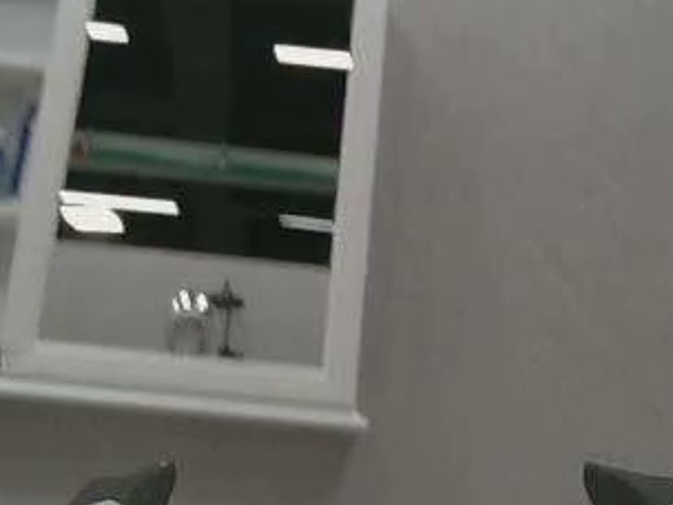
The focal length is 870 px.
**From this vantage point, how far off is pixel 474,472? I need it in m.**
around 1.252 m

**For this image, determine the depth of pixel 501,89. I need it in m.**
around 1.404 m

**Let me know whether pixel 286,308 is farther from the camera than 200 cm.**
no

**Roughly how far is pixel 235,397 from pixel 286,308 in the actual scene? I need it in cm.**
around 14.4 cm

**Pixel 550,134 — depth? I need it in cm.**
around 139.1 cm

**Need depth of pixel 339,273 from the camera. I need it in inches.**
around 47.0 in

